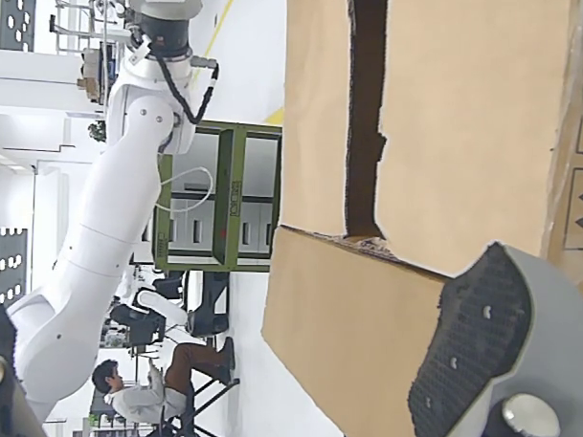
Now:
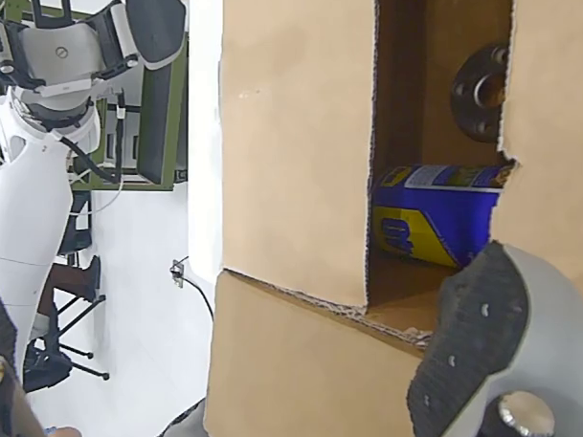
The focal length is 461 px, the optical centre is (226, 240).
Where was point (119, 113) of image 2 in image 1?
[252, 204]
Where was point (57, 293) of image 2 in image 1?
[195, 373]
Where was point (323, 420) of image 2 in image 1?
[341, 371]
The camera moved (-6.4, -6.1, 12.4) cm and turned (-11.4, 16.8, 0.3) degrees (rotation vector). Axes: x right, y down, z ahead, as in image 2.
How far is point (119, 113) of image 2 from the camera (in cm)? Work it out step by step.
Same point in image 1: (252, 204)
Lens distortion: small
Corrected for the turn = (252, 204) rotated by (11.4, -16.8, -0.3) degrees = (112, 106)
Parallax in x = 112 - 119 = -7 px, too small to triangulate
Depth ~ 198.5 cm
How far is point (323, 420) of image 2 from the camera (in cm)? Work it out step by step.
Same point in image 1: (341, 371)
Lens distortion: small
Corrected for the turn = (341, 371) rotated by (11.4, -16.8, -0.3) degrees = (202, 273)
Parallax in y = 273 - 420 = -147 px
Pixels from centre = 273 - 240 = 33 px
Depth = (focal length * move down - pixels from centre * move ahead) / parallax = (461 * (-6.1) - 33 * 12.4) / (-147) = (-2812.1 - 409.2) / (-147) = -3221.3 / (-147) = 21.9 cm
